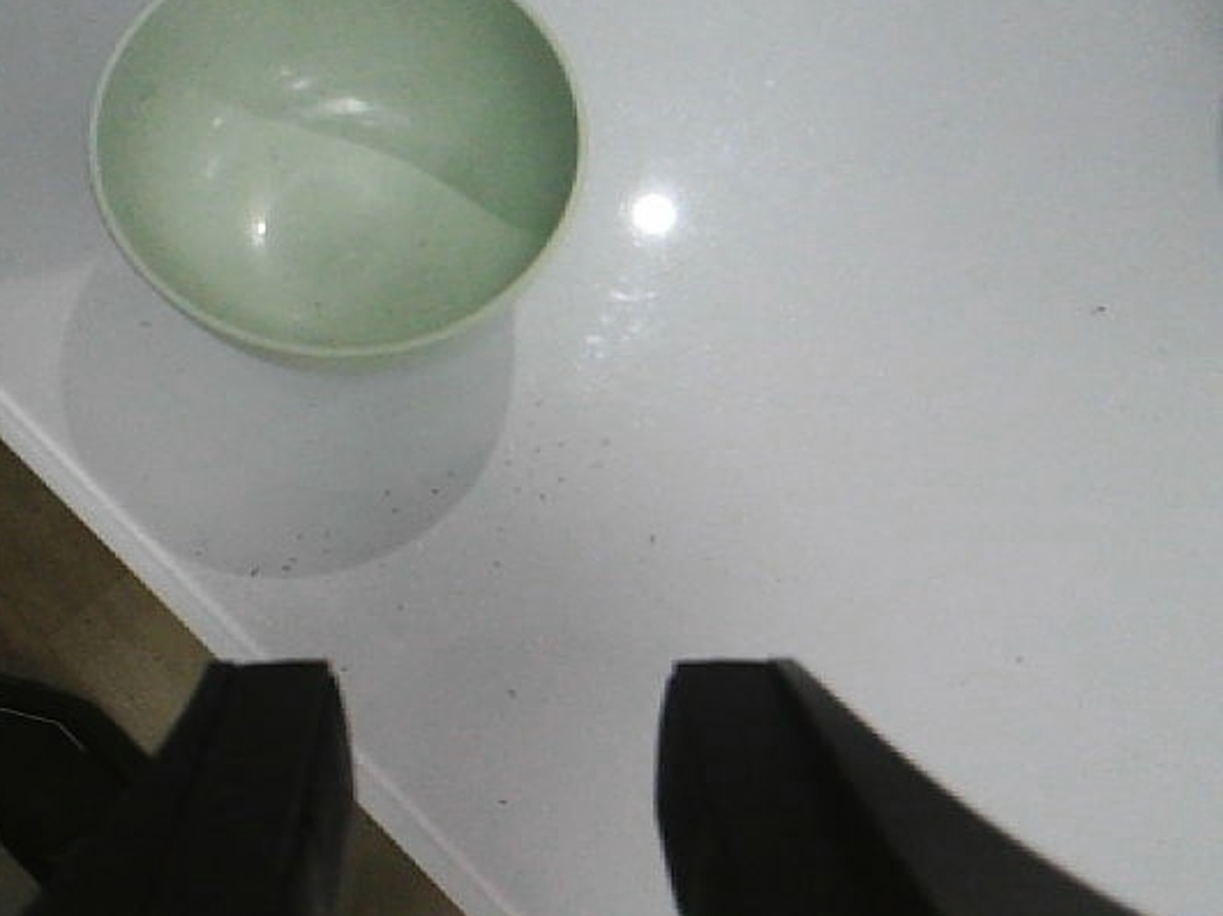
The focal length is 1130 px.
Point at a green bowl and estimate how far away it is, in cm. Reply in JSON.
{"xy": [333, 128], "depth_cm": 34.7}
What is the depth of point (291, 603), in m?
0.32
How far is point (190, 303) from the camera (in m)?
0.29
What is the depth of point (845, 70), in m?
0.38
